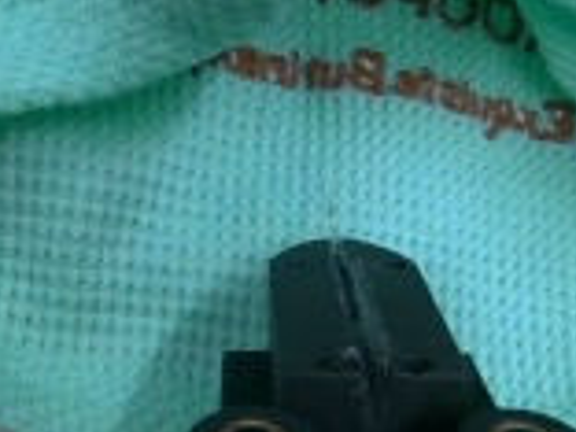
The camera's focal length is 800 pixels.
Q1. Is it the spot at (297, 72) or the spot at (396, 352) that's closer to the camera?
(A) the spot at (297, 72)
(B) the spot at (396, 352)
A1. B

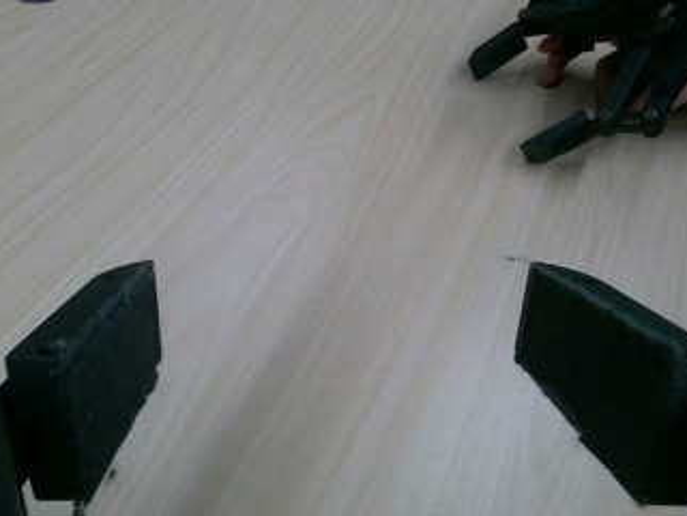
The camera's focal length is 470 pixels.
Q2. Is it the spot at (132, 29) or the spot at (557, 319) that's closer to the camera?
(A) the spot at (557, 319)
(B) the spot at (132, 29)
A2. A

